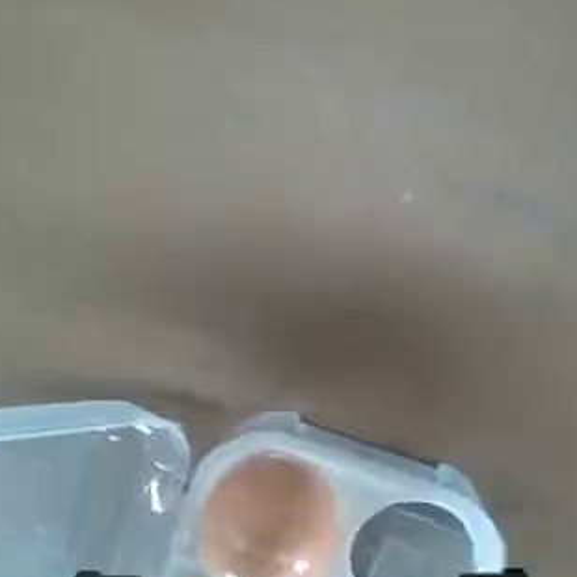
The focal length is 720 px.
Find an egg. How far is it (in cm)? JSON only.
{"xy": [267, 520], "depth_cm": 20.6}
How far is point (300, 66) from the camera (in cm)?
23.2
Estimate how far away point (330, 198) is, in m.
0.240
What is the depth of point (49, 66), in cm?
23.5
